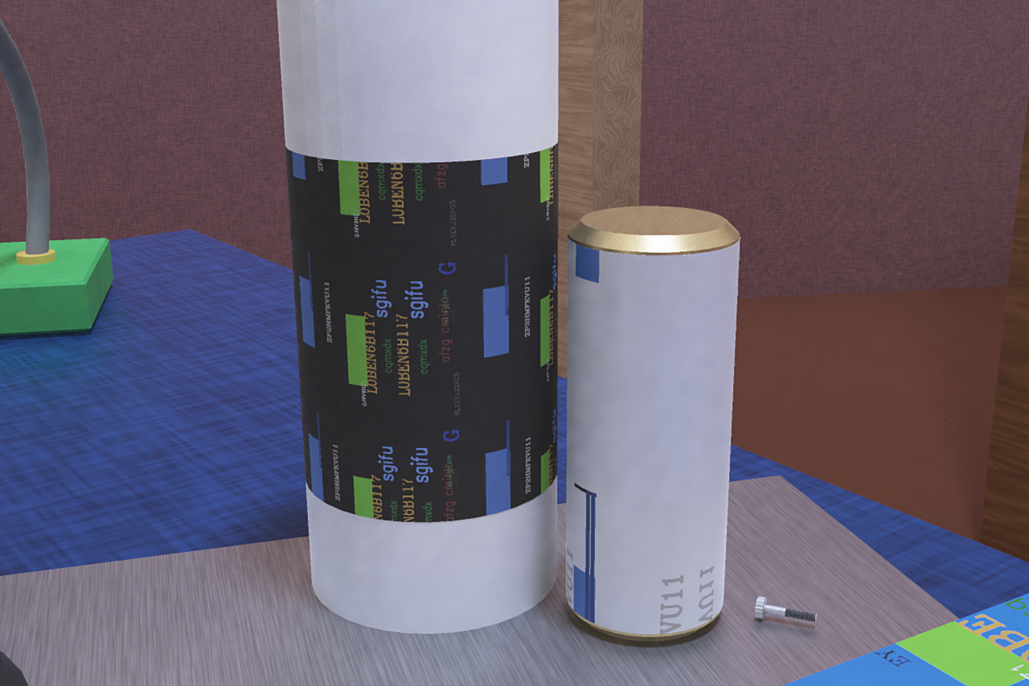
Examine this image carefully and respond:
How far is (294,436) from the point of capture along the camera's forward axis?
59.6 cm

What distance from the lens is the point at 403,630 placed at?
41.9cm

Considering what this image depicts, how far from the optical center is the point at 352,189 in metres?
0.379

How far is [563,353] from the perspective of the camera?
1.945 meters

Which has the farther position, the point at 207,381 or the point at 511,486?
the point at 207,381

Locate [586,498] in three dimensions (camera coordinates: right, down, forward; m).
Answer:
(0.023, 0.049, 0.405)

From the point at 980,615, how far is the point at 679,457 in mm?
96

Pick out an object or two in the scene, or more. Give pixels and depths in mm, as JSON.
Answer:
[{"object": "bolt", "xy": [780, 611], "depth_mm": 423}]

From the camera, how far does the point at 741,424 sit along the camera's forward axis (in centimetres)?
231.5

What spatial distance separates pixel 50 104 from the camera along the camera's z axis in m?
2.785

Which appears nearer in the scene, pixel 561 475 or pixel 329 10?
pixel 329 10

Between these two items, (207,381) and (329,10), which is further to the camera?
(207,381)

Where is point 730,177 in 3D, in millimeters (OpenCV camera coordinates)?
(516, -395, 3054)

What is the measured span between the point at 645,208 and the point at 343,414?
11.7 cm

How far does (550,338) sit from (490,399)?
0.032 meters

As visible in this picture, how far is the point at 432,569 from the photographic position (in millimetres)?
412

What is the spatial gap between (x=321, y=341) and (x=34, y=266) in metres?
0.447

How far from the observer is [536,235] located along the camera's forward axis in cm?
39.9
